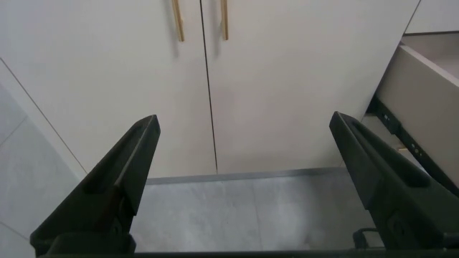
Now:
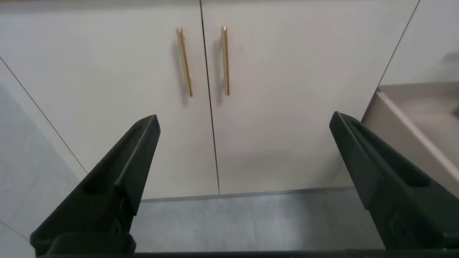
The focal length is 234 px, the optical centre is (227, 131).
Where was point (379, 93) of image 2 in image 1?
[402, 47]
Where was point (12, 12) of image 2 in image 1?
out of view
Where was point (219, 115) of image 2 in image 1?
[217, 72]
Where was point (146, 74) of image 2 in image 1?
[129, 13]
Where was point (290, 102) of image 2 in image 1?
[299, 56]
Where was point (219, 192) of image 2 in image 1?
[217, 172]
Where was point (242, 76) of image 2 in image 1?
[243, 18]
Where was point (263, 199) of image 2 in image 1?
[266, 183]
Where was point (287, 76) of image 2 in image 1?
[297, 20]
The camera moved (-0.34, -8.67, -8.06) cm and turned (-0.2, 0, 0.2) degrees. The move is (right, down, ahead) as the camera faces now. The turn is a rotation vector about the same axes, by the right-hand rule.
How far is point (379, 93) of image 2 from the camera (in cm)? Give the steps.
Match in image 1: (402, 47)
Lens distortion: small
Without the rotation = (402, 47) rotated by (0.2, 0, -0.2) degrees = (402, 45)
Shift in y = 45 - 93 = -48 px
Pixels from centre = 45 - 131 = -86 px
Depth = (focal length * move down - pixels from centre * move ahead) / shift = (234 * (-8.67) - (-86) * (-8.06)) / (-48) = (-2028.78 - 693.16) / (-48) = -2721.94 / (-48) = 56.7 cm
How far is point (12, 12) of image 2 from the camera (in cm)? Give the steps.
Match in image 1: out of view, so can't triangulate
Depth ~ 37.7 cm
